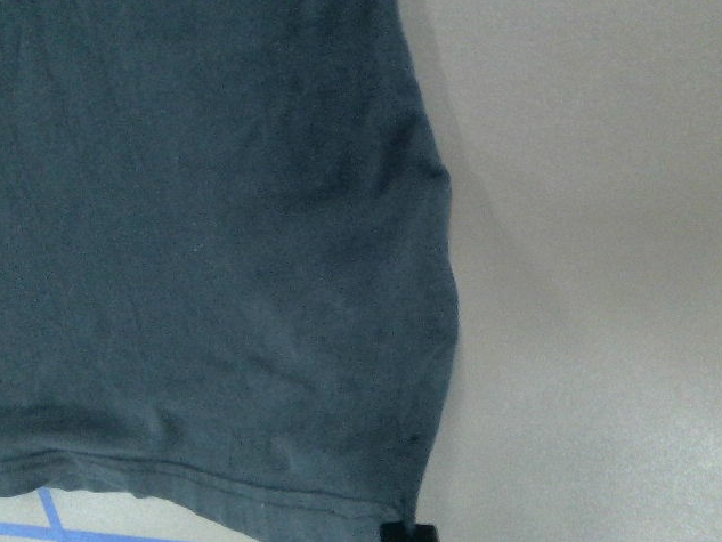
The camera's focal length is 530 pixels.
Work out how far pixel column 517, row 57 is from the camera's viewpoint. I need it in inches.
7.0 inches.
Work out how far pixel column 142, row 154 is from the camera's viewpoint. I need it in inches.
9.2 inches.
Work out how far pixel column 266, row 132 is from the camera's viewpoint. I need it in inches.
8.3 inches.
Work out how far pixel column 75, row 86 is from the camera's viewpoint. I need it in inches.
9.2 inches.
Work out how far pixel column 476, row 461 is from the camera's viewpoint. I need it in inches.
8.9 inches.
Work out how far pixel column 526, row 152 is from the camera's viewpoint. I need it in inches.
7.3 inches.
